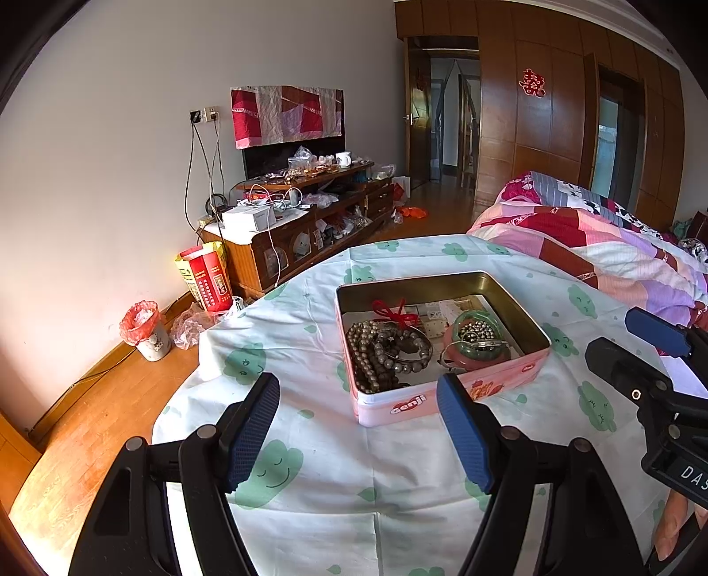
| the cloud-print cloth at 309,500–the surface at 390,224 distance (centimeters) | 221.1 |
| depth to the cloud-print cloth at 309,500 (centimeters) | 15.3 |
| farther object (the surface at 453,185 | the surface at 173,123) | surface at 453,185 |
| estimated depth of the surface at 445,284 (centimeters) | 32.9 |
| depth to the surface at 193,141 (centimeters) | 101.9 |
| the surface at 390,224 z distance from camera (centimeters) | 218.8 |
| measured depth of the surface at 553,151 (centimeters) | 195.1 |
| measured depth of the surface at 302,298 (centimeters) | 35.1 |
